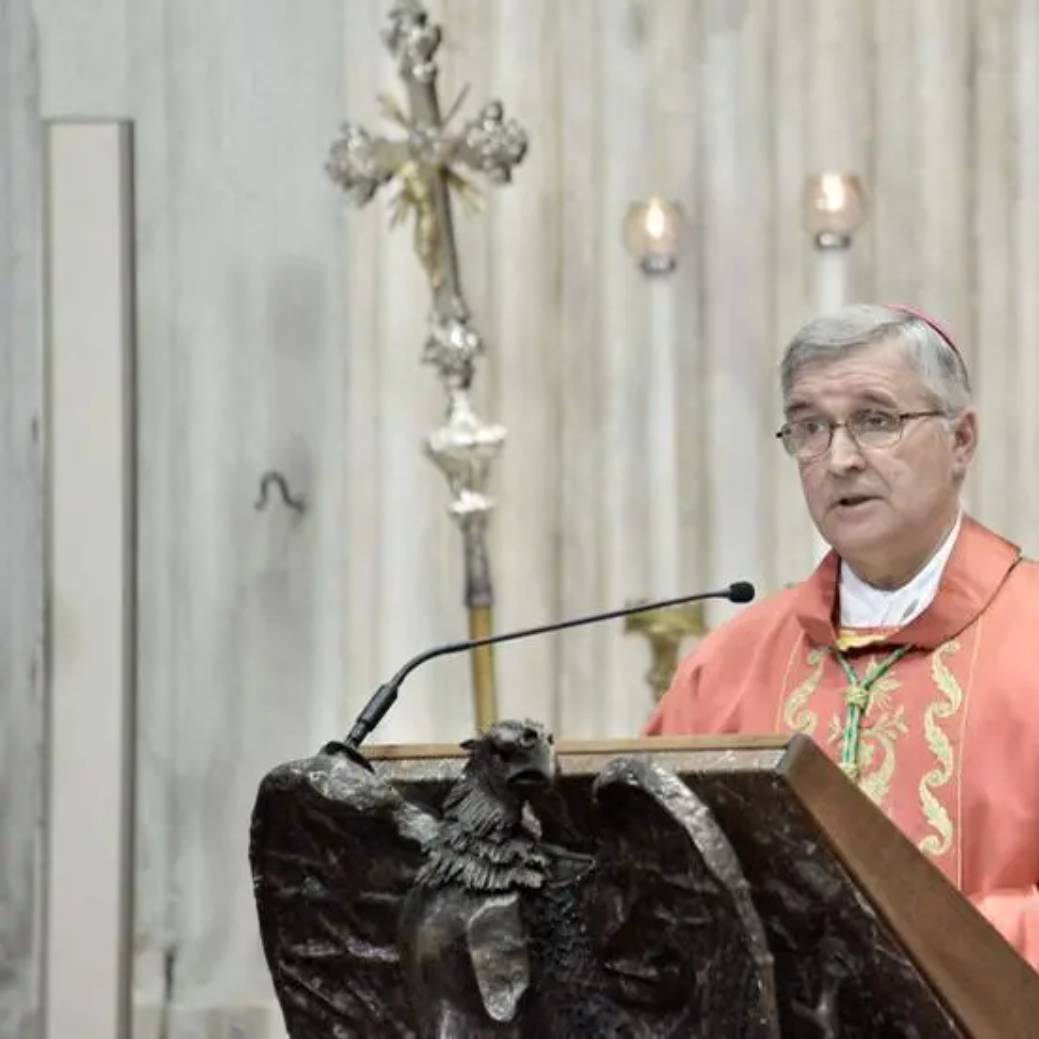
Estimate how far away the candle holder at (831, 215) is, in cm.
1133.6
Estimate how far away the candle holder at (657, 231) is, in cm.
1194.5
